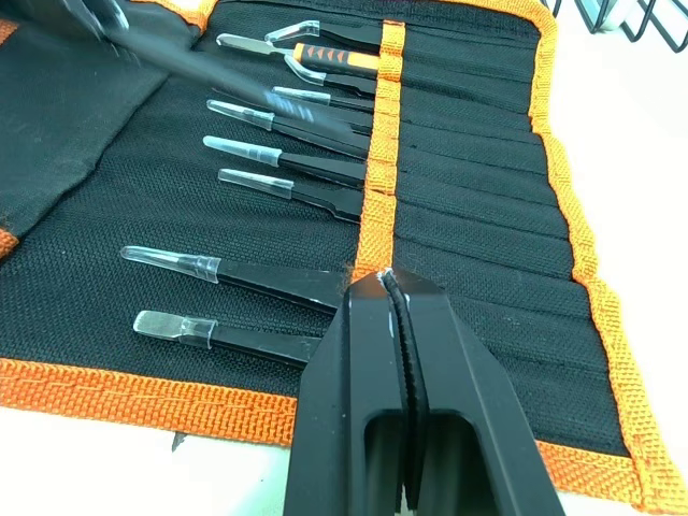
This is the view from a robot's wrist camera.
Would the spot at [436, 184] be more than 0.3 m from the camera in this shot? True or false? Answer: False
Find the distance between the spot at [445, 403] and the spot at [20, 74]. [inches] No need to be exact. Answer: About 7 in
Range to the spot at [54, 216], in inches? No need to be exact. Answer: About 5 in
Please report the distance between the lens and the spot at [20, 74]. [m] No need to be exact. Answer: About 0.15 m
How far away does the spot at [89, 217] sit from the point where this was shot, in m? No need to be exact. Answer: About 0.12 m
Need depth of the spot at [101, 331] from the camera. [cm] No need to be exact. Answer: About 10 cm
